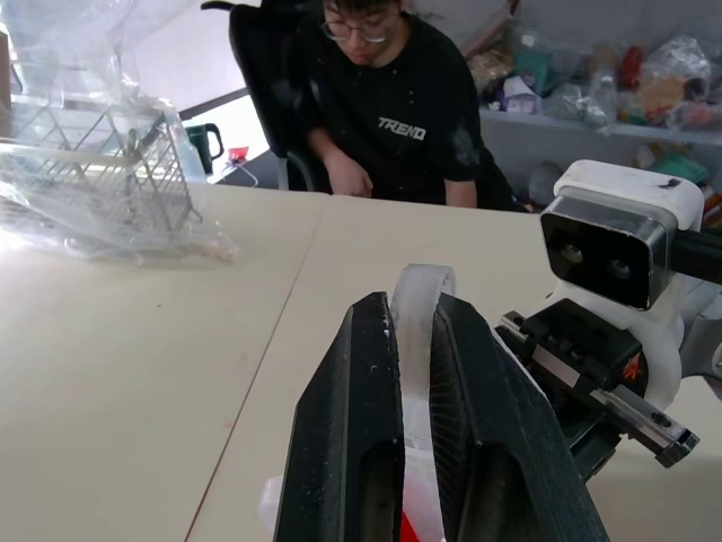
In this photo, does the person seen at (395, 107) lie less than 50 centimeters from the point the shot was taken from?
no
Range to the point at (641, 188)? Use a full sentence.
The range from the camera to the point at (641, 188) is 14.9 centimeters.
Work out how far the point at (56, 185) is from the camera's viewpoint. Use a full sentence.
From the viewpoint of this photo, the point at (56, 185) is 41.2 centimeters away.
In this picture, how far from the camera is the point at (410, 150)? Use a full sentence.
In this image, the depth of the point at (410, 150) is roughly 95.4 centimeters.
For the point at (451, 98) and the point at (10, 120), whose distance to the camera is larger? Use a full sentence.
Of the point at (451, 98) and the point at (10, 120), the one sitting further away is the point at (451, 98).
